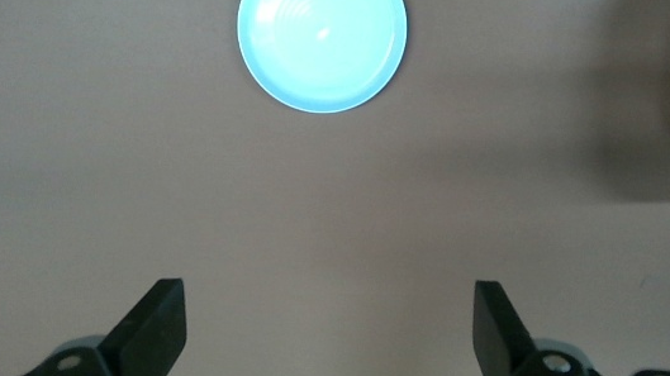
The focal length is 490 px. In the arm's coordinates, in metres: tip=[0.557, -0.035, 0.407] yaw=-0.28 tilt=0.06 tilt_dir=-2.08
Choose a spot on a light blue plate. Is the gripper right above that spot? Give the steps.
Light blue plate: pixel (321, 15)
Where the gripper would land: (355, 125)
Offset right in the picture ≈ -0.036 m
Offset up in the picture ≈ 0.126 m
Picture right, in the arm's axes = (cos(yaw), sin(yaw)) = (cos(-0.28), sin(-0.28)) = (0.961, -0.276)
Picture up, in the arm's axes = (-sin(yaw), cos(yaw)) = (0.276, 0.961)
Move = offset right × picture right + offset up × picture up = -0.036 × (0.961, -0.276) + 0.126 × (0.276, 0.961) = (0.000, 0.131) m
Goal = tip + move = (0.557, -0.035) + (0.000, 0.131) = (0.557, 0.096) m
Length of the move = √(0.000² + 0.131²) = 0.131 m
Lined up (within 0.02 m)? 0.131 ≥ 0.02, so no
